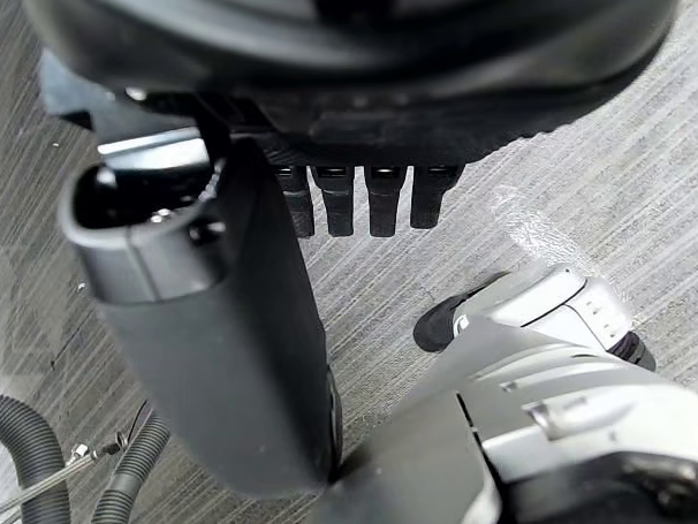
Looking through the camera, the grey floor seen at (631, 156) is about 19 in away.
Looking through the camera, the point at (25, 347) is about 40 in away.
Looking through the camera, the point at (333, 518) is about 3 in away.
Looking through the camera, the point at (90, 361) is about 36 in away.
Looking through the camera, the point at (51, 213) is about 39 in away.
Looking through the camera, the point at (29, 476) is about 15 in away.
